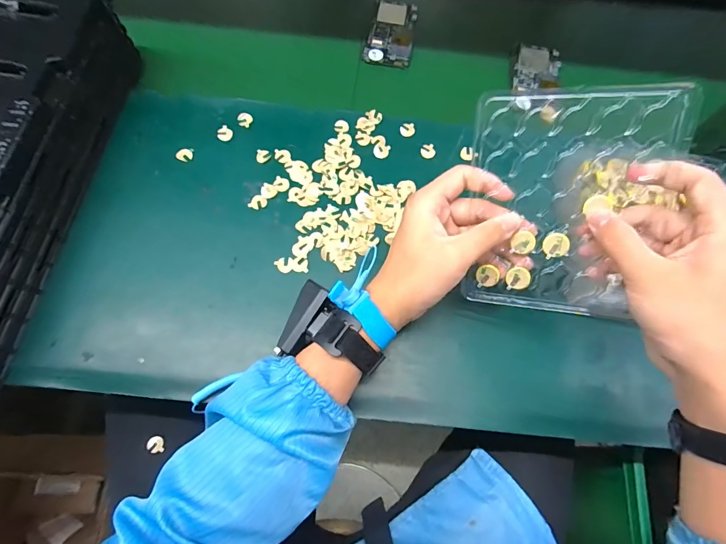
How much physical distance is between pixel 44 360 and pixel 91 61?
1.079 ft

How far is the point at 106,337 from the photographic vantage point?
381mm

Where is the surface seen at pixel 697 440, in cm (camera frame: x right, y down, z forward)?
(21.9, 11.0, 24.7)

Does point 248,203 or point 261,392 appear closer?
point 261,392

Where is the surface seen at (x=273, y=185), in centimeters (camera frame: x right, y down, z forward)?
(-10.3, -9.9, 43.6)

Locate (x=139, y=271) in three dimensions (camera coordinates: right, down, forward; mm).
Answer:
(-239, -1, 404)

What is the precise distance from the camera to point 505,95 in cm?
29.2

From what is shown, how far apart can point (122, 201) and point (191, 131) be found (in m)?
0.12

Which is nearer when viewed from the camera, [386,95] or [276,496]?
[276,496]

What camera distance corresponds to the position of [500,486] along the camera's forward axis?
467 millimetres

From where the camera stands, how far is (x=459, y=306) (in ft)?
1.29

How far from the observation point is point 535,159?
0.30m

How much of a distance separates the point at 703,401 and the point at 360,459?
35.55 inches

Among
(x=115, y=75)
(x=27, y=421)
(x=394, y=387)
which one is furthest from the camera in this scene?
(x=27, y=421)

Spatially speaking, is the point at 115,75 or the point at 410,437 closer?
the point at 115,75

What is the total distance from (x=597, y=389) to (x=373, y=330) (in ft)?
0.81

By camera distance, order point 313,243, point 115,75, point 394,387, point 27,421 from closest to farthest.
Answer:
point 394,387 < point 313,243 < point 115,75 < point 27,421

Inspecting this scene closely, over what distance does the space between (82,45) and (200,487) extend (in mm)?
470

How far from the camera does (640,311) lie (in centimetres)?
25.6

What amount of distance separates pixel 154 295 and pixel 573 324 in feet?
1.46

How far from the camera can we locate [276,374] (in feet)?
1.03

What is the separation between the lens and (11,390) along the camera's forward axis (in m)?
0.82

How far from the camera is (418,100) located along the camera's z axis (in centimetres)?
48.9
